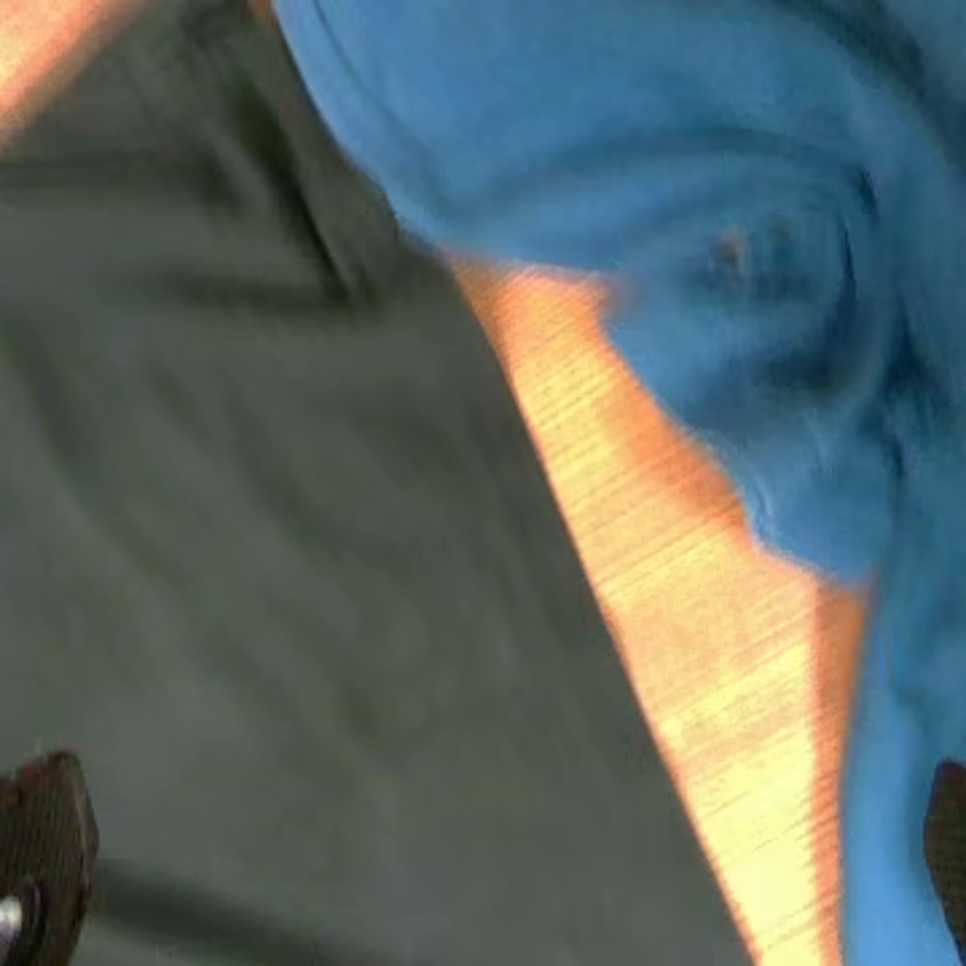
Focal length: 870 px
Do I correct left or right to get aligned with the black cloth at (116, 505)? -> left
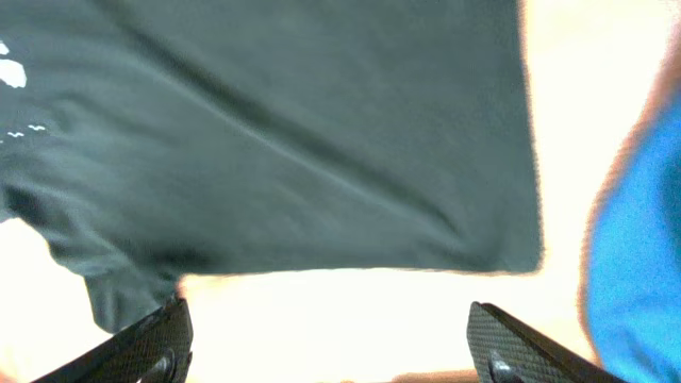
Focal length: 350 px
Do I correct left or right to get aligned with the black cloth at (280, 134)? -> left
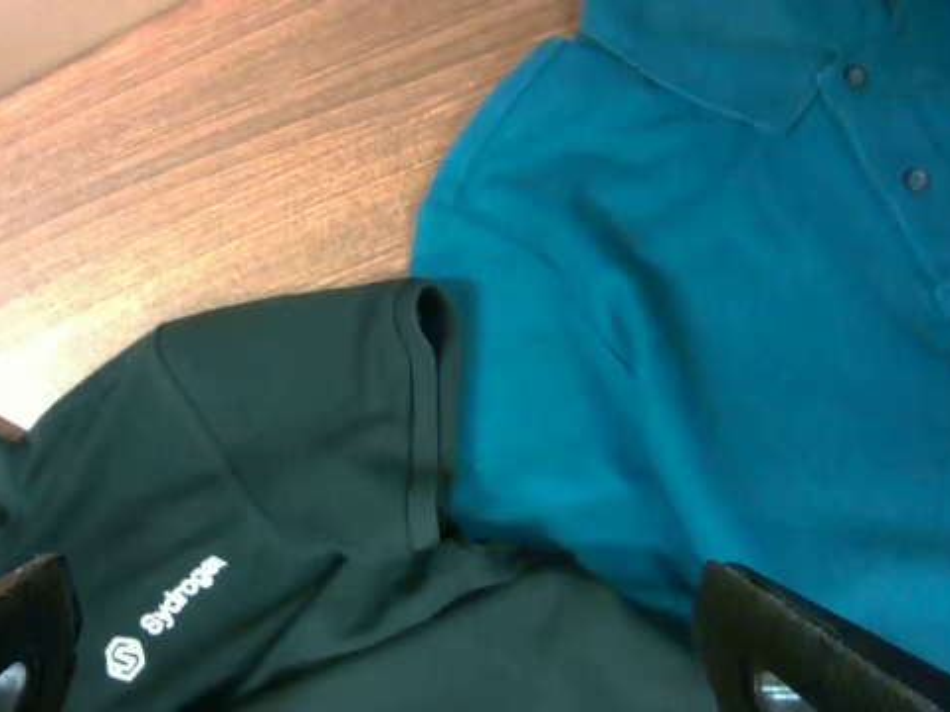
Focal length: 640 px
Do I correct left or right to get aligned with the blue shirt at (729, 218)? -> right
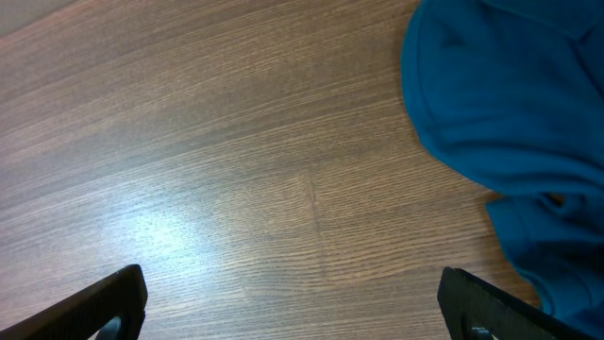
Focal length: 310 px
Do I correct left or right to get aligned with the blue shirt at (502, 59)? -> right
